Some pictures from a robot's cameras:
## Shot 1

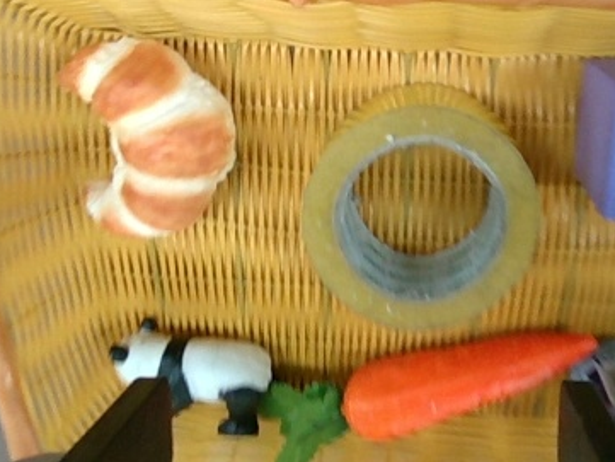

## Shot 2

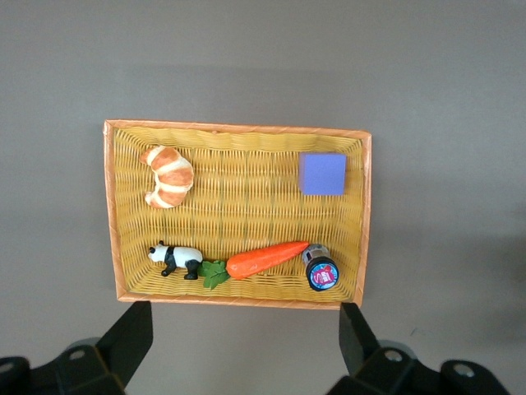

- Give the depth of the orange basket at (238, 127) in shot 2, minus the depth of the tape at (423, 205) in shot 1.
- 10.3 centimetres
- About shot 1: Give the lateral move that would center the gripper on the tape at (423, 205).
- right: 1.9 centimetres
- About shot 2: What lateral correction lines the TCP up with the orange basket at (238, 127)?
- left: 2.9 centimetres
